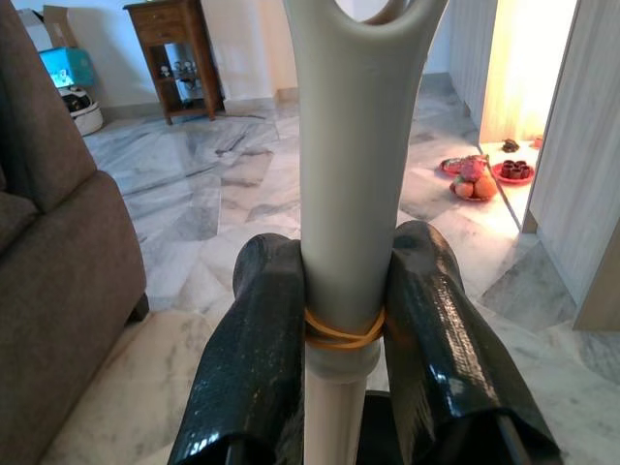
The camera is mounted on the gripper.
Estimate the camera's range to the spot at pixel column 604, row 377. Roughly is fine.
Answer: about 0.87m
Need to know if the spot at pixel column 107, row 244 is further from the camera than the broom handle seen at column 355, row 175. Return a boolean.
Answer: true
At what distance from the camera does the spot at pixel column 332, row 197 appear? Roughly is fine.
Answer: about 0.07m
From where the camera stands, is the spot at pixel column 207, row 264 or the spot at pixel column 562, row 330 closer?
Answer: the spot at pixel column 562, row 330
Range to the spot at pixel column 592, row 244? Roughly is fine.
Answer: about 0.89m
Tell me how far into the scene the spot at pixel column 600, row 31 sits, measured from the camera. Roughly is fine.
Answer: about 0.86m
